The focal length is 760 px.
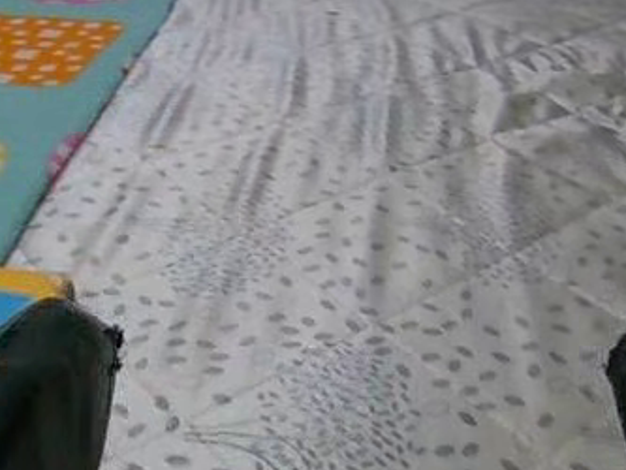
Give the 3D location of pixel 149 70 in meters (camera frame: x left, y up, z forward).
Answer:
(0.120, 0.119, 0.574)

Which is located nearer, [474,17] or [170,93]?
[170,93]

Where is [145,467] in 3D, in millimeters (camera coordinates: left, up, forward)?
(61, -85, 272)

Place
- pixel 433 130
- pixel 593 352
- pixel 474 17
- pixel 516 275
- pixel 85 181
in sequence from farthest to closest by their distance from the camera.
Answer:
pixel 474 17
pixel 433 130
pixel 85 181
pixel 516 275
pixel 593 352

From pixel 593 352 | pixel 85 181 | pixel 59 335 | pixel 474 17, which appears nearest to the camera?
pixel 59 335

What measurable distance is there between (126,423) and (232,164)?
210mm

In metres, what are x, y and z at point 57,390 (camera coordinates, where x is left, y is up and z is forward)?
(0.026, -0.016, 0.076)

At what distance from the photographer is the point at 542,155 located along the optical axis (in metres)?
0.497

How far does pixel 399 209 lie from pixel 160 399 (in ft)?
0.609

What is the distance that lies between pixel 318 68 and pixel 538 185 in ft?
0.679

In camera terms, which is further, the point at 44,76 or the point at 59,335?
the point at 44,76

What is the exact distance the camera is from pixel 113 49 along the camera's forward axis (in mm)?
596

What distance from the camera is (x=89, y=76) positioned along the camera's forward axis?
21.76 inches

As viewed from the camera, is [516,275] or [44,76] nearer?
[516,275]

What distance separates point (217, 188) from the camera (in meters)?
0.440

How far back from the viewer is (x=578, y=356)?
33.6cm

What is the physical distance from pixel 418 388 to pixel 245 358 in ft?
0.243

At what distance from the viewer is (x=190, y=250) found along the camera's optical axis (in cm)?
38.7

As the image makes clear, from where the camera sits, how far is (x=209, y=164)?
462 mm

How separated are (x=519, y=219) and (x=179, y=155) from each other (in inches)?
8.01

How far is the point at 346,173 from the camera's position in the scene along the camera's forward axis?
46.1 cm

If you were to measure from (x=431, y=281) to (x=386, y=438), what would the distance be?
0.351ft

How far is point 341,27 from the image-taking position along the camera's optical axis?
674mm
